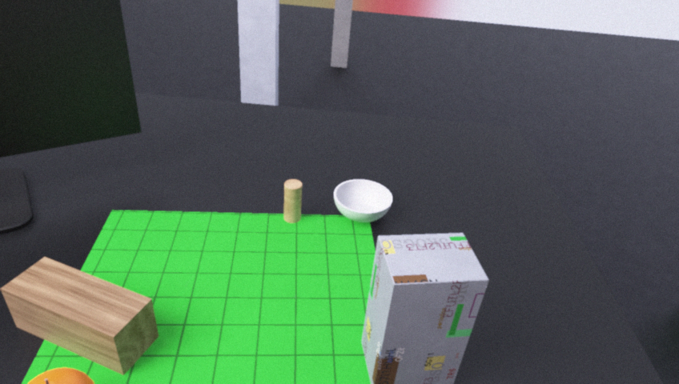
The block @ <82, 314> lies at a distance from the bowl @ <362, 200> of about 445 mm.
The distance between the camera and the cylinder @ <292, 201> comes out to 742 mm.
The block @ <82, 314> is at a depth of 515 mm.
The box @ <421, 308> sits 466 mm from the camera.
